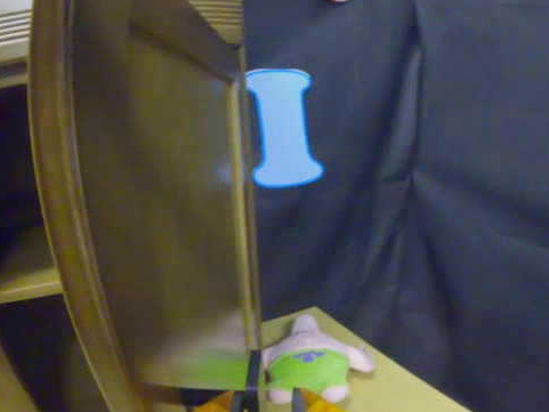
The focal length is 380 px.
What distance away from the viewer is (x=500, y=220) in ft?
2.771

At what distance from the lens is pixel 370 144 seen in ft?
3.015

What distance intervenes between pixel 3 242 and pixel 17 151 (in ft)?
0.594

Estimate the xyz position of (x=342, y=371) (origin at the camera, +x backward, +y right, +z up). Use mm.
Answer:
(-559, 121, -318)

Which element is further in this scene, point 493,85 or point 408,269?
point 408,269

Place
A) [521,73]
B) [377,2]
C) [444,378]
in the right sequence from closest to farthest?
[521,73] → [377,2] → [444,378]

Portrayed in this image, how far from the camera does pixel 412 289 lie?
1.115 m

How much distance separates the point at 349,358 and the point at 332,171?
0.493 m

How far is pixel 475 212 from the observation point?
900mm

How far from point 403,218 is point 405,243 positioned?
0.098 metres

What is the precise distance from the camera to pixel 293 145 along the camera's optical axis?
80.4 cm

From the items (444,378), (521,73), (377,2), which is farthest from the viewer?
(444,378)

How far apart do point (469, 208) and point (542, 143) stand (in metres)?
0.299

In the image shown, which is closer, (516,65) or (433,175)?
(516,65)

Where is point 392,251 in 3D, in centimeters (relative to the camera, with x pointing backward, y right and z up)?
(-107.6, 36.3, -15.3)

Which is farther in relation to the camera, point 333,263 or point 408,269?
point 408,269

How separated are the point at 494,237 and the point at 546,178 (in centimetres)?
23.9

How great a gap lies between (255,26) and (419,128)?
0.564 metres

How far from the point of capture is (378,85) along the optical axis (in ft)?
2.939

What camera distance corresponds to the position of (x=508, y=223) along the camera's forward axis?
825mm

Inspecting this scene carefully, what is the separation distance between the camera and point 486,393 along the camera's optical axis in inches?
35.41

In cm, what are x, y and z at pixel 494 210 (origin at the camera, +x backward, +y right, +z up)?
(-85.3, 58.8, 0.2)

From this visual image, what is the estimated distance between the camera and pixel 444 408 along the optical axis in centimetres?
49.7
